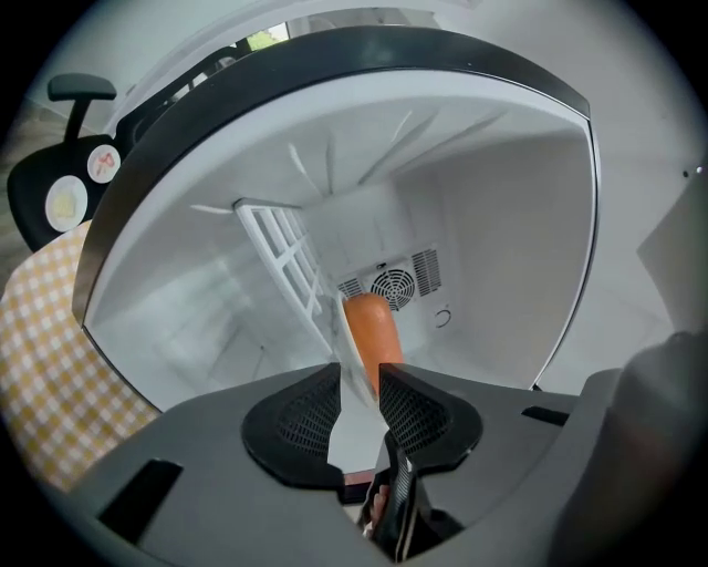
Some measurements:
Q1. Say the depth of the point at 502,305. Report lengths in cm. Leave out the unit.
A1. 20.6

Q2. Estimate, in the real 3D scene, the distance from the point at 424,205 to the point at 346,263. Report lengths in cm. Leave out the unit.
A2. 15.7

Q3. What's the camera's distance to the point at 481,378 in cm? Leave out the unit.
A3. 24.4

Q4. Work out how far the point at 424,205 is from the camera's viewpoint. Report lengths in cm. Leave out the unit.
A4. 24.7

